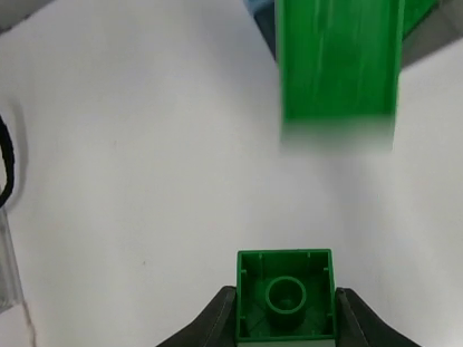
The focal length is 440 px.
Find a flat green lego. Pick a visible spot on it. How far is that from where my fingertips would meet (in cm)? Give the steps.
Where the fingertips would meet: pixel (287, 299), depth: about 14.9 cm
Flat green lego: pixel (338, 51), depth: about 11.5 cm
Forward = object depth - fingertip depth = 11.5 - 14.9 = -3.4 cm
Right of the fingertips: about 1.4 cm
Down from the fingertips: about -7.0 cm
Distance = sqrt(forward^2 + right^2 + down^2) = sqrt((-3.4)^2 + 1.4^2 + (-7.0)^2) = 7.9 cm
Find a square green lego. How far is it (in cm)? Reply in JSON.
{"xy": [286, 301], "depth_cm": 14.5}
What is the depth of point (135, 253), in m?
0.410
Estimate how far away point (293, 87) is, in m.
0.119
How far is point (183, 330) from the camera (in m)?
0.105
